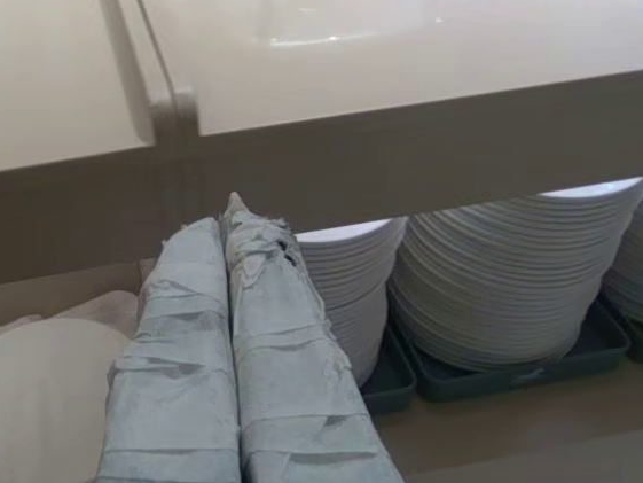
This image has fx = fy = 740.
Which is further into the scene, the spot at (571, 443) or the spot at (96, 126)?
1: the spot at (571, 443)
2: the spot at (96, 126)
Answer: 1
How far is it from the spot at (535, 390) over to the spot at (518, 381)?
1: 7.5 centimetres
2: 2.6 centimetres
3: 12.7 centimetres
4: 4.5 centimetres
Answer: 2
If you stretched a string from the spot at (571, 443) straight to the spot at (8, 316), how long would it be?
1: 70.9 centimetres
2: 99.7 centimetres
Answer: 1
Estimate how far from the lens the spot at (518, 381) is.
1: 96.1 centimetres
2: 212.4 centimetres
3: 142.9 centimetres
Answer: 1
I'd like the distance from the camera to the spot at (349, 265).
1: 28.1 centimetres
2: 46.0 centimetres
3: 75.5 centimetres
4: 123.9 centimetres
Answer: 3
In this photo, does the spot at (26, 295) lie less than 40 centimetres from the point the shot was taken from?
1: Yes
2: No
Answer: 2
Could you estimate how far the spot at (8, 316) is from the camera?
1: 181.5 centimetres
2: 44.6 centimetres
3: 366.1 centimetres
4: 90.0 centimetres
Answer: 4
